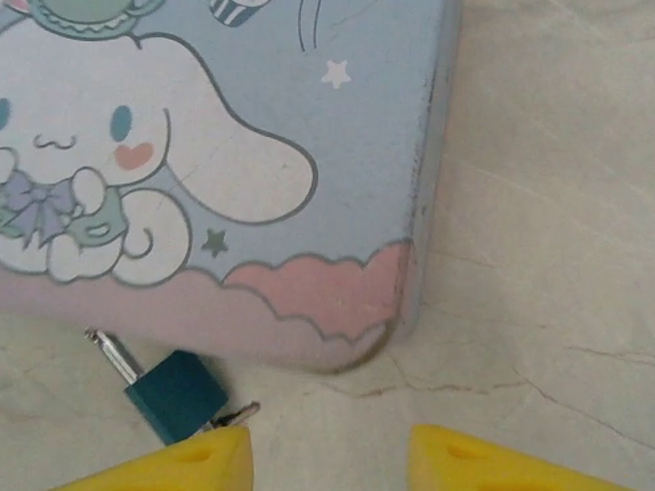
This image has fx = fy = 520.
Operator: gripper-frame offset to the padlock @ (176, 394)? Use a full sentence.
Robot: In the end effector's own frame, reaching the padlock @ (176, 394) takes a move of 4.8 centimetres to the left, 4.1 centimetres down and 6.2 centimetres forward.
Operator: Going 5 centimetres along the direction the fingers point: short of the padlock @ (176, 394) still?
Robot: yes
